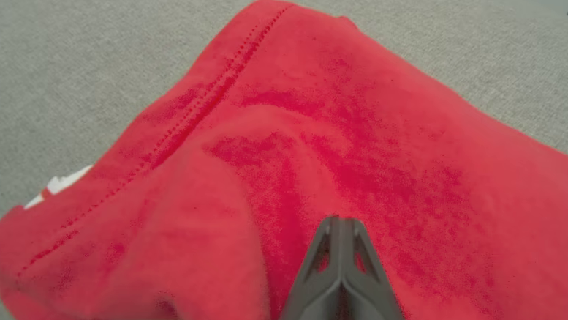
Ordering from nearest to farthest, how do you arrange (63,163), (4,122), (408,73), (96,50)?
(408,73), (63,163), (4,122), (96,50)

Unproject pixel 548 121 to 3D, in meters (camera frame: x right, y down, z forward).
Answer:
(0.132, -0.020, 0.168)

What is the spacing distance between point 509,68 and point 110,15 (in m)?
0.267

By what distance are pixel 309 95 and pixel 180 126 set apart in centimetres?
5.0

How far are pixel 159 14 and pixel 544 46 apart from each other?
26.0 cm

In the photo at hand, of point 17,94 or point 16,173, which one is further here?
point 17,94

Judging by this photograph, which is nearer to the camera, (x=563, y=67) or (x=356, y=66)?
(x=356, y=66)

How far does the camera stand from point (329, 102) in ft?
0.463

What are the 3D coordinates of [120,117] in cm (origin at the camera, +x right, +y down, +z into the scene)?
(-8.3, -2.1, 19.9)

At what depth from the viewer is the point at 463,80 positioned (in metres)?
0.196

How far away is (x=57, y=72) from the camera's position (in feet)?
0.773

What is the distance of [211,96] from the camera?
150mm

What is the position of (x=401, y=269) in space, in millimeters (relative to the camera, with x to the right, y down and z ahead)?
(33, 31, 97)

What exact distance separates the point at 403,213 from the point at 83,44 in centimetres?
23.8

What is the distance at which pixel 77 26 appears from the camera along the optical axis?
271 millimetres

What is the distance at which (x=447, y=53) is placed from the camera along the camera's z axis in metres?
0.215

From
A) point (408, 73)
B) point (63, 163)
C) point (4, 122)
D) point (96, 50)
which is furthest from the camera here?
point (96, 50)

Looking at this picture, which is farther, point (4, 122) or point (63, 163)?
point (4, 122)

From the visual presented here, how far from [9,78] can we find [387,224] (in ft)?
0.805

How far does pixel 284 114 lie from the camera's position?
0.461 feet

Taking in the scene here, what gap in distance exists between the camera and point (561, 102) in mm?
178

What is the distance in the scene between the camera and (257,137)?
0.411ft

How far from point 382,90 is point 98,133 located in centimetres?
14.2
